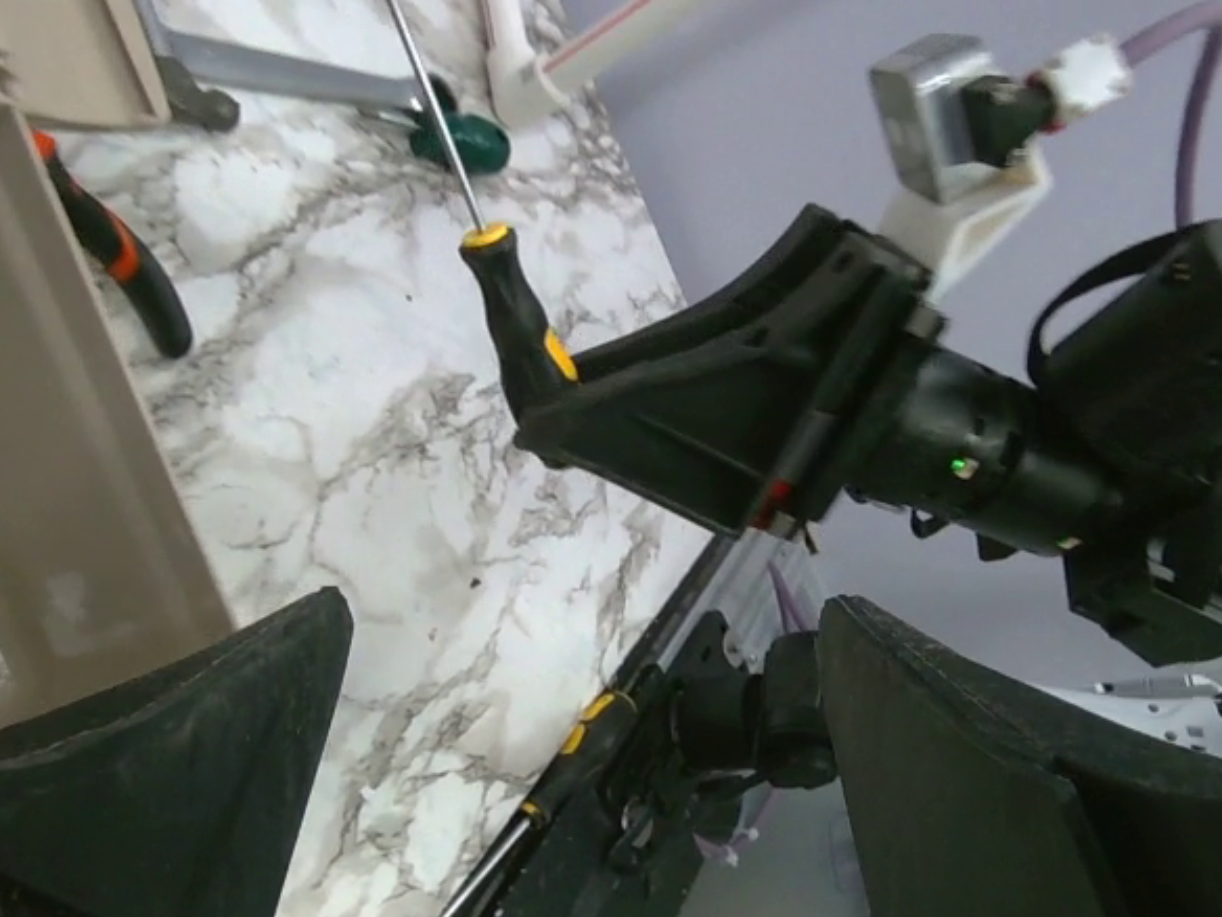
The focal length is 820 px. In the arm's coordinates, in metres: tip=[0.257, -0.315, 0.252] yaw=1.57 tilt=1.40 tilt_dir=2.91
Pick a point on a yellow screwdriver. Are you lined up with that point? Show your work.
Yellow screwdriver: pixel (538, 367)
Spot straight below the gripper: (64, 731)
Error right in the picture ≈ 0.049 m
Error up in the picture ≈ 0.103 m
Picture right, in the arm's axes = (cos(yaw), sin(yaw)) = (cos(1.57), sin(1.57)) = (0.001, 1.000)
Picture up, in the arm's axes = (-sin(yaw), cos(yaw)) = (-1.000, 0.001)
Move = error right × picture right + error up × picture up = 0.049 × (0.001, 1.000) + 0.103 × (-1.000, 0.001) = (-0.103, 0.049) m
Target = tip + move = (0.257, -0.315) + (-0.103, 0.049) = (0.154, -0.266) m
Length of the move = √((-0.103)² + 0.049²) = 0.114 m
Lined up (within 0.02 m)? 0.114 ≥ 0.02, so no
